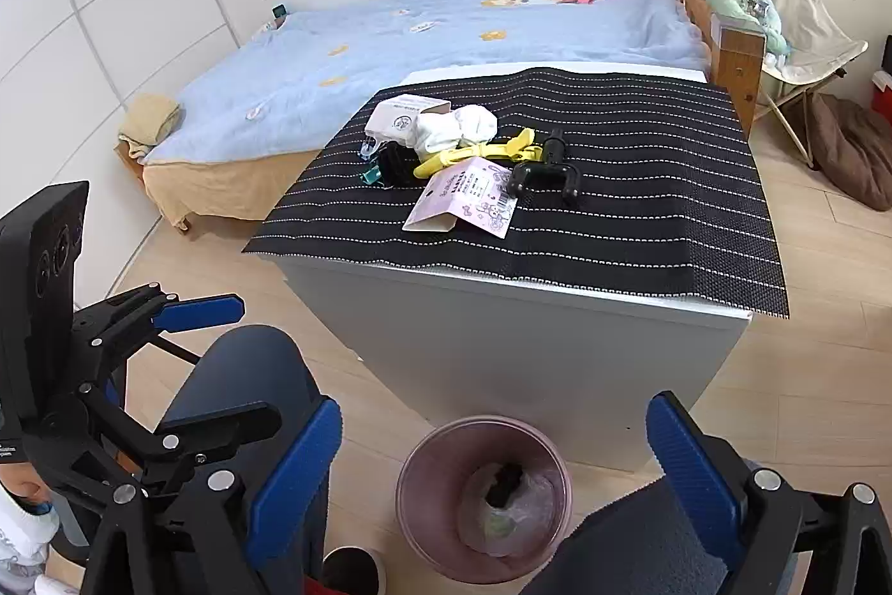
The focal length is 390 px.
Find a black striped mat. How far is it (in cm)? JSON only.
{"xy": [619, 236], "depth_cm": 23.5}
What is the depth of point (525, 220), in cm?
25.9
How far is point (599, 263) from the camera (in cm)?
22.6
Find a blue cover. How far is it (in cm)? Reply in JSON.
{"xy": [428, 38], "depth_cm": 82.1}
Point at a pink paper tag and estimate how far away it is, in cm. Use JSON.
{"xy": [468, 196], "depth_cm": 25.5}
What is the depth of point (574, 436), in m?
0.471
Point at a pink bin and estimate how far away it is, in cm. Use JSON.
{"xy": [483, 507], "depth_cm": 55.1}
